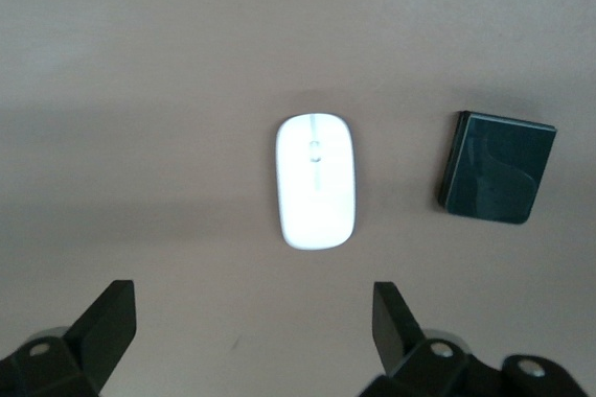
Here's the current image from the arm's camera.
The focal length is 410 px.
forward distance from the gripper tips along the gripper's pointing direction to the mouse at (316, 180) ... 14.8 centimetres
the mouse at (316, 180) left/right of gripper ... Right
